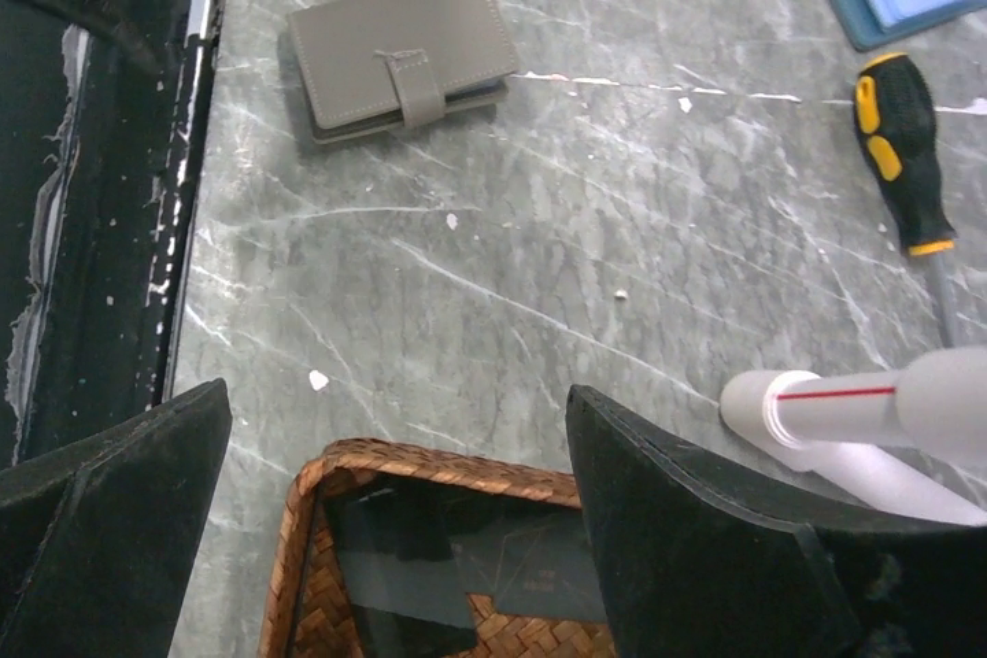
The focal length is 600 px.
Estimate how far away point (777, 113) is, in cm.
31.8
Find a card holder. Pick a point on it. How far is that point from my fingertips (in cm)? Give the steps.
Where the fingertips would meet: at (393, 401), depth ~ 14.9 cm
Card holder: at (407, 61), depth ~ 29.3 cm
Ahead = object depth - fingertip depth = 29.3 - 14.9 = 14.4 cm
Right of the fingertips ~ 0.2 cm
Down from the fingertips ~ -15.0 cm
Distance = sqrt(ahead**2 + right**2 + down**2) = sqrt(14.4**2 + 0.2**2 + (-15.0)**2) = 20.8 cm
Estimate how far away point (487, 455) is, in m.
0.295
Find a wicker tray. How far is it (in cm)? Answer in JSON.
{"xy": [310, 624], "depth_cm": 28.3}
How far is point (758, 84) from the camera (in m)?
0.320
